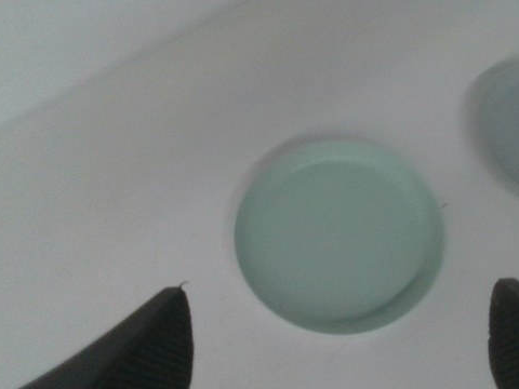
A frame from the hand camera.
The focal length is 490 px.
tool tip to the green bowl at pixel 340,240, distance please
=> Around 32.9 centimeters to the green bowl at pixel 340,240.
